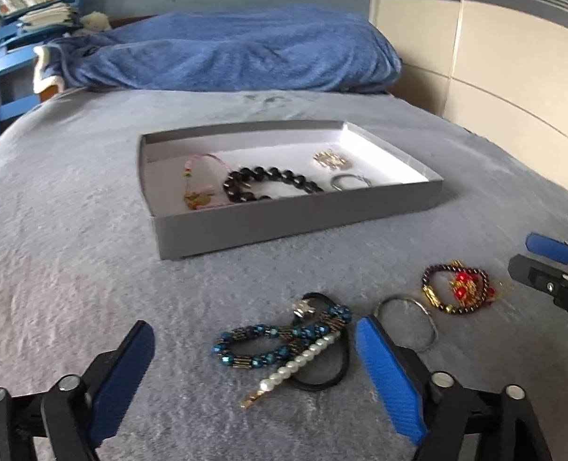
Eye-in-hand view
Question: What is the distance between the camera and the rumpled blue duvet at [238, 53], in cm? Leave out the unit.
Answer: 86.8

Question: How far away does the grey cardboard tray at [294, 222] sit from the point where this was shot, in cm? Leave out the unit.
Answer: 21.4

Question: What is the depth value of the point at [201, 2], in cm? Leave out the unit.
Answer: 126.9

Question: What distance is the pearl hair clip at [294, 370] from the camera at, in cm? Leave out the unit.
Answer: 13.0

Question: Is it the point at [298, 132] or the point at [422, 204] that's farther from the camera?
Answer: point at [298, 132]

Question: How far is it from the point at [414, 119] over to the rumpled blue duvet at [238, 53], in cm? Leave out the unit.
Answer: 62.2

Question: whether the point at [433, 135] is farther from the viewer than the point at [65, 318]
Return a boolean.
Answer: true

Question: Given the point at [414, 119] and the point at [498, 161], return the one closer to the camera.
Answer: point at [498, 161]

